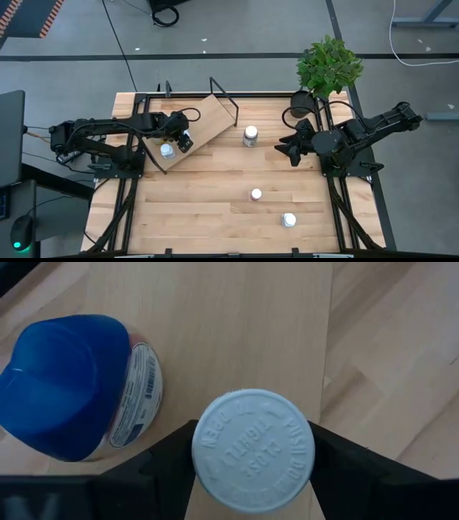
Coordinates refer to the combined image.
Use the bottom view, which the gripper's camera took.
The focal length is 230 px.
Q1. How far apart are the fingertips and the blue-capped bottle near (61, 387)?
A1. Right now, the blue-capped bottle near (61, 387) is 8.0 cm from the gripper tips.

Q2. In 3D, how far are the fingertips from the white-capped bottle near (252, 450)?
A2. Distance from the claw tips to the white-capped bottle near (252, 450) is estimated at 2.4 cm.

